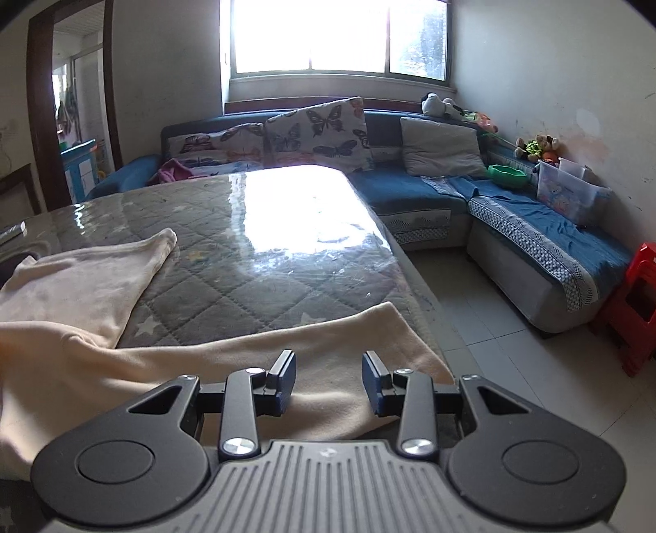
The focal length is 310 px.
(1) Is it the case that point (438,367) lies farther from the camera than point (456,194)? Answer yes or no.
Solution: no
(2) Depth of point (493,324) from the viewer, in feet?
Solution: 4 feet
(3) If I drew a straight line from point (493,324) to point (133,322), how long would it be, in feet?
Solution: 4 feet
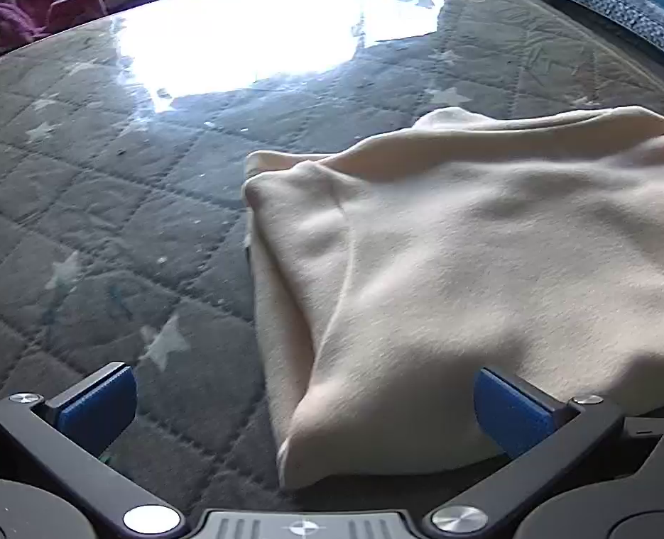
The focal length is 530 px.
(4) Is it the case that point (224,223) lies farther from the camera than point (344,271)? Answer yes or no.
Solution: yes
